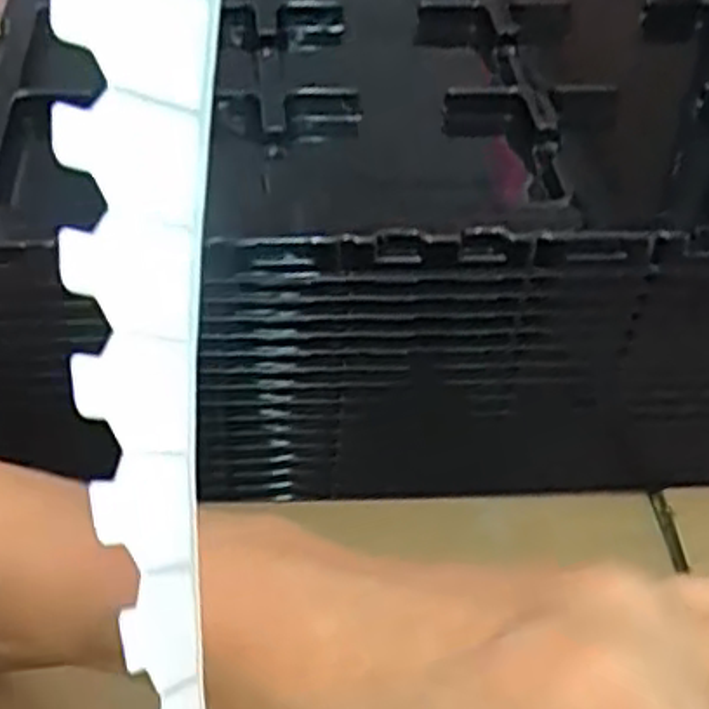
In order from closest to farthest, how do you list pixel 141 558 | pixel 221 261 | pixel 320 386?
pixel 141 558
pixel 221 261
pixel 320 386

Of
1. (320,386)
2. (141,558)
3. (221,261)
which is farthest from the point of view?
(320,386)

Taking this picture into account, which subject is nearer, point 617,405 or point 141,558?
point 141,558

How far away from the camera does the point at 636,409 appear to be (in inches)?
15.56

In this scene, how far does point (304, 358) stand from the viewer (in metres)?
0.358

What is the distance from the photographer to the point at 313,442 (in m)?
0.384

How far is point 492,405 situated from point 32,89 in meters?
0.219

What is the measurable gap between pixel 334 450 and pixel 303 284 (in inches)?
3.21

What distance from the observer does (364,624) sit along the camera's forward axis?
190 millimetres

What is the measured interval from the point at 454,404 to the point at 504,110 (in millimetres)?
125

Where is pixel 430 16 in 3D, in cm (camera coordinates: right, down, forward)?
(3.3, -15.0, 47.3)

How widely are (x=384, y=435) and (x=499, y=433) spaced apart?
0.046m

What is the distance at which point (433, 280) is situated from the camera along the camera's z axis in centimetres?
34.3

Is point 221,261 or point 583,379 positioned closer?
point 221,261

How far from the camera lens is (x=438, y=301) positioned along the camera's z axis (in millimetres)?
347

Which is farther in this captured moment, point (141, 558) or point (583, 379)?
point (583, 379)

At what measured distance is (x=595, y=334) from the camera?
367mm

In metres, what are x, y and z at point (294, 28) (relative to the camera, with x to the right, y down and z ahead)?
(-0.028, -0.145, 0.468)

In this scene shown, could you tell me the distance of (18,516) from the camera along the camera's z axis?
25.2cm

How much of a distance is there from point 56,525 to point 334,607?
8.7cm

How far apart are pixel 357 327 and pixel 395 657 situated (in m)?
0.180

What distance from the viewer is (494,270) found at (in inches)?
13.52

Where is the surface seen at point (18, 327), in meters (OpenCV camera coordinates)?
(-0.116, -0.009, 0.337)
